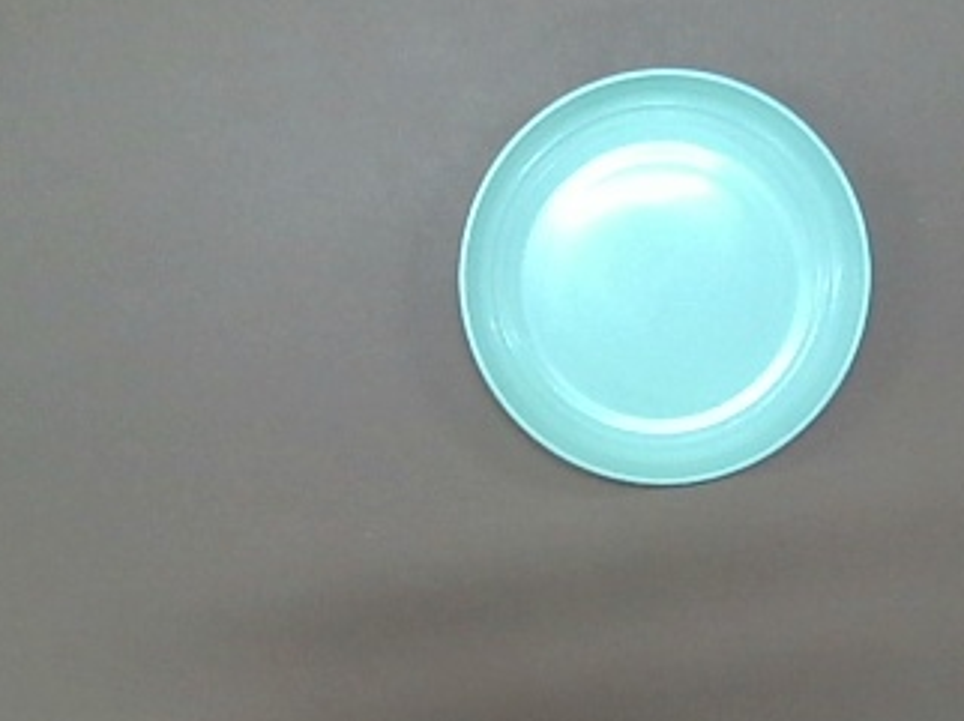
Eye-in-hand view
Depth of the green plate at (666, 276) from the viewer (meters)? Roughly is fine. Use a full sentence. The green plate at (666, 276) has a depth from the camera of 0.57 meters.
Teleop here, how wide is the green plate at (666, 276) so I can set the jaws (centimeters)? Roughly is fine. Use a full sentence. From the image, the width of the green plate at (666, 276) is estimated at 20 centimeters.
